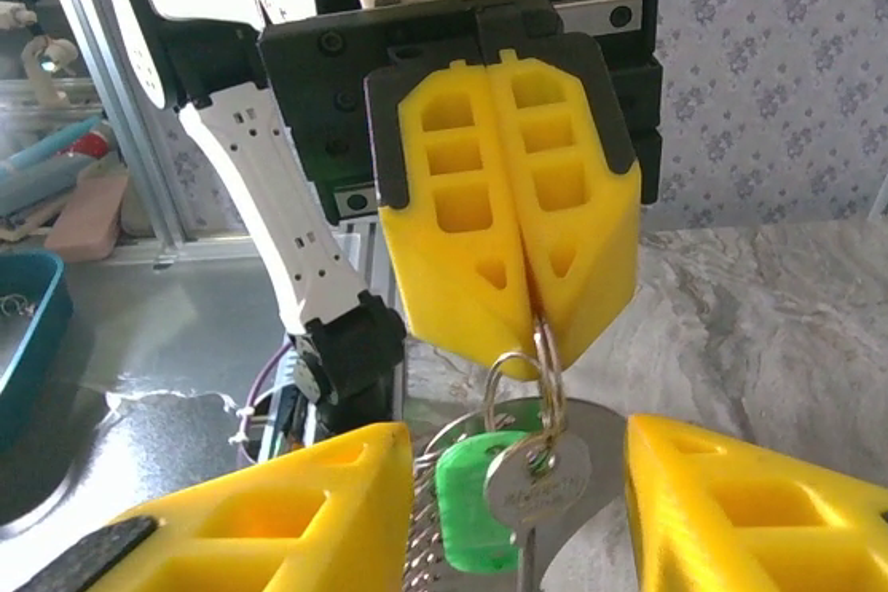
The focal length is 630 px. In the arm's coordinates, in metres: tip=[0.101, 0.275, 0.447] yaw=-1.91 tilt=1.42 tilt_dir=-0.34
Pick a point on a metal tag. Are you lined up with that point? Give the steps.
Metal tag: at (536, 482)
Going straight down, the gripper lands at: (516, 499)
Gap right in the image ~ 0.004 m
Gap up in the image ~ 0.004 m
Image right, in the arm's axes = (cos(yaw), sin(yaw)) = (cos(-1.91), sin(-1.91)) = (-0.333, -0.943)
Image up, in the arm's axes = (-sin(yaw), cos(yaw)) = (0.943, -0.333)
Move = gap right * image right + gap up * image up = 0.004 * (-0.333, -0.943) + 0.004 * (0.943, -0.333) = (0.002, -0.005) m
New position = tip + move = (0.101, 0.275) + (0.002, -0.005) = (0.103, 0.270) m
Distance to move = sqrt(0.002**2 + (-0.005)**2) = 0.005 m
Lined up (within 0.02 m)? 0.005 < 0.02, so yes
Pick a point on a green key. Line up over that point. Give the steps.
Green key: at (475, 540)
Going straight down, the gripper lands at: (516, 499)
Gap right in the image ~ -0.006 m
Gap up in the image ~ 0.002 m
Image right, in the arm's axes = (cos(yaw), sin(yaw)) = (cos(-1.91), sin(-1.91)) = (-0.333, -0.943)
Image up, in the arm's axes = (-sin(yaw), cos(yaw)) = (0.943, -0.333)
Move = gap right * image right + gap up * image up = -0.006 * (-0.333, -0.943) + 0.002 * (0.943, -0.333) = (0.004, 0.005) m
New position = tip + move = (0.101, 0.275) + (0.004, 0.005) = (0.105, 0.280) m
Distance to move = sqrt(0.004**2 + 0.005**2) = 0.006 m
Already lined up (within 0.02 m)? 0.006 < 0.02, so yes
